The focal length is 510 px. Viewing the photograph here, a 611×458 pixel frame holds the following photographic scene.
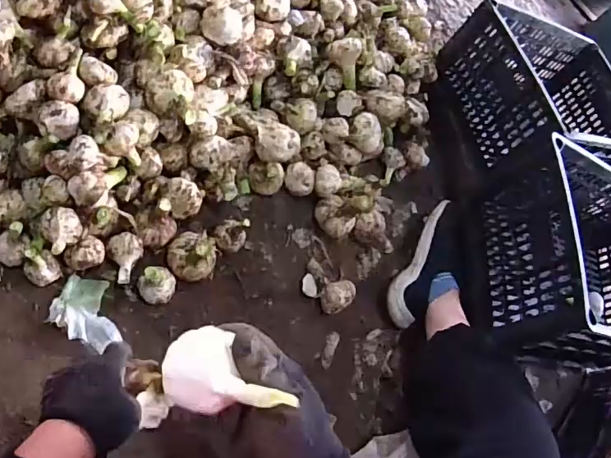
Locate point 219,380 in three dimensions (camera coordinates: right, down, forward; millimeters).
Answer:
(-53, 96, 308)

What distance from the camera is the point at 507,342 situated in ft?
2.25

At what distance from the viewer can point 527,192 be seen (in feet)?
2.56

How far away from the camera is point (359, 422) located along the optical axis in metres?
0.74

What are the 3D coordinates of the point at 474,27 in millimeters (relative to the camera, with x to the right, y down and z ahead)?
(335, -380, 867)

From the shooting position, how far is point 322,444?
32.3cm

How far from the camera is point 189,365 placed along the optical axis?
0.32 m

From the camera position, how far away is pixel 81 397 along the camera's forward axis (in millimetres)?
344

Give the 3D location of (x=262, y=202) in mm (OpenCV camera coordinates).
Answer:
(-65, -39, 770)

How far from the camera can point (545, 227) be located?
714 mm

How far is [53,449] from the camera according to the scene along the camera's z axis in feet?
0.99

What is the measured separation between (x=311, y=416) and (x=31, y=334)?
41.6 centimetres

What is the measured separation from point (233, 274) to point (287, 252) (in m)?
0.10

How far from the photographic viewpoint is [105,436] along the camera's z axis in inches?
13.12
